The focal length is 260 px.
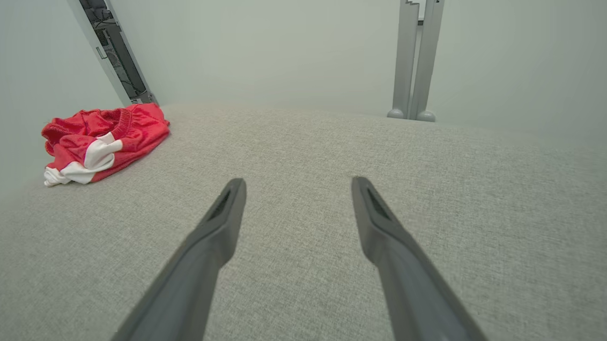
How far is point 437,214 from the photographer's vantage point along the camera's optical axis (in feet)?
0.714

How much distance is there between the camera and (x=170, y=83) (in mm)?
978

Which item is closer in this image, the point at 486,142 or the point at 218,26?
the point at 486,142

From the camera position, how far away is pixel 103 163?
1.024 feet

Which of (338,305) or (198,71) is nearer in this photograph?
(338,305)

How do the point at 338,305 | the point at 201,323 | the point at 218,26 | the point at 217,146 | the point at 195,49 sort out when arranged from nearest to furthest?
the point at 201,323, the point at 338,305, the point at 217,146, the point at 218,26, the point at 195,49

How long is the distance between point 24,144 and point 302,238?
33.11 inches

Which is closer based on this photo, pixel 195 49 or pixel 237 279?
pixel 237 279

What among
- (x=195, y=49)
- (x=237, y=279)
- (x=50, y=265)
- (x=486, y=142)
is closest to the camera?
(x=237, y=279)

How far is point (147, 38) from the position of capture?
2.914ft

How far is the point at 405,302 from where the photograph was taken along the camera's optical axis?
0.215 ft

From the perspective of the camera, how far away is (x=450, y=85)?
22.72 inches

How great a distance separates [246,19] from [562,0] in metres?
0.650

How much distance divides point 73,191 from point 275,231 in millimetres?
283

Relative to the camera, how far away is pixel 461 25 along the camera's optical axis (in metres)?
0.503

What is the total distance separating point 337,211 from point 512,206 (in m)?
0.139

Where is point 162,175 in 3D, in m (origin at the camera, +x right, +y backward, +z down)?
(-0.171, -0.307, 0.007)

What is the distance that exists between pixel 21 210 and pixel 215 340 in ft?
1.092

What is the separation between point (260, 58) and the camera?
0.740 meters

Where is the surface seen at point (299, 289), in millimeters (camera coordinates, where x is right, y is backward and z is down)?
(-3, -181, 81)

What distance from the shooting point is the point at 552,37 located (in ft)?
1.490

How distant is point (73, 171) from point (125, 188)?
3.00 inches

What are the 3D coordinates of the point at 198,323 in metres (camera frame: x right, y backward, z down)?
(-0.026, -0.063, 0.038)
